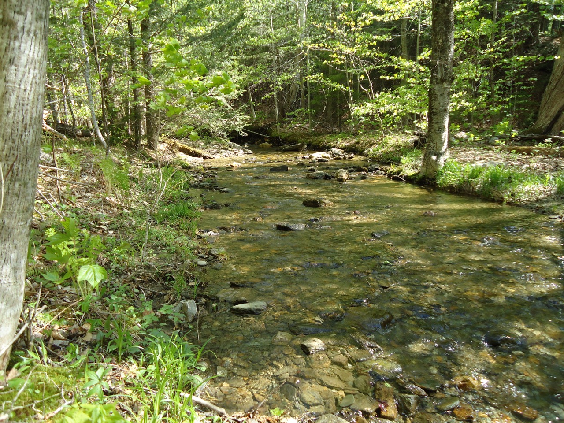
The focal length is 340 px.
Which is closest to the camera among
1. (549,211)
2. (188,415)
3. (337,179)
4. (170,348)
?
(188,415)

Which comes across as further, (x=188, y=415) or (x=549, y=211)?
(x=549, y=211)

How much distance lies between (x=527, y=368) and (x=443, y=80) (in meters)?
8.40

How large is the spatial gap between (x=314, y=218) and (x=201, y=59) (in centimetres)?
857

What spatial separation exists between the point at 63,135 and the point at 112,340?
176 centimetres

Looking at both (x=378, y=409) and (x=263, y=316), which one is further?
(x=263, y=316)

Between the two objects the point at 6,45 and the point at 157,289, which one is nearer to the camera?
the point at 6,45

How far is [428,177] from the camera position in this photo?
412 inches

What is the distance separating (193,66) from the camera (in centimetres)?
272

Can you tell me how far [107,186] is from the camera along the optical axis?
21.6 ft

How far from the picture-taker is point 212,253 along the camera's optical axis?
548 cm

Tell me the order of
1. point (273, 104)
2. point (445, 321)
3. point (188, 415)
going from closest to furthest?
point (188, 415), point (445, 321), point (273, 104)

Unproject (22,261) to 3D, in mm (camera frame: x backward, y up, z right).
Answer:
(-2172, -318, -1633)

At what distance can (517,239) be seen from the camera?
6.00 metres

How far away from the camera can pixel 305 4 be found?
23359 millimetres

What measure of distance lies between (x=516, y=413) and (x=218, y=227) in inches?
214

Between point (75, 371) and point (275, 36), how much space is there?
84.4 feet

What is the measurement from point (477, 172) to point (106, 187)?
29.1 ft

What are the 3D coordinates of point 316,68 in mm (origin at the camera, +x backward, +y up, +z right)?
(-26203, 10895, 2594)

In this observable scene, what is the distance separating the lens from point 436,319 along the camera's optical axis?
3816 millimetres

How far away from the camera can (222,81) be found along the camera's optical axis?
265 cm

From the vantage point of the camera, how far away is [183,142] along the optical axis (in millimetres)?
18641

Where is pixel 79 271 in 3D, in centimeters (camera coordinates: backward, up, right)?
(-233, -41, -136)
